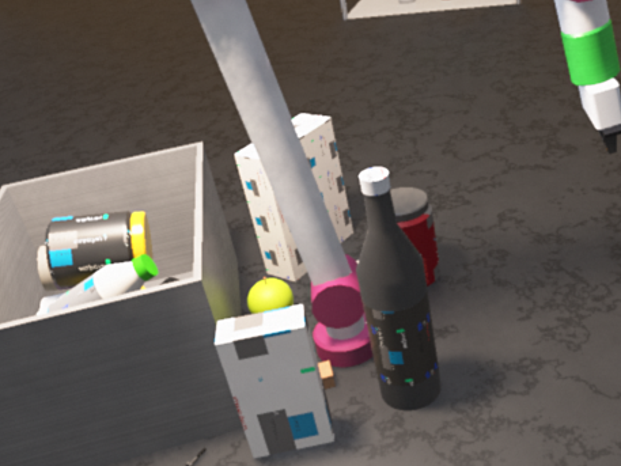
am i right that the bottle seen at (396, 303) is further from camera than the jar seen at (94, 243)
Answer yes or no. No
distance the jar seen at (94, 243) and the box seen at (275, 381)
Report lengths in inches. 11.5 inches
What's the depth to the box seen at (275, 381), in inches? 31.4 inches
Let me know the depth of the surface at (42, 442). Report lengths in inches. 34.3 inches
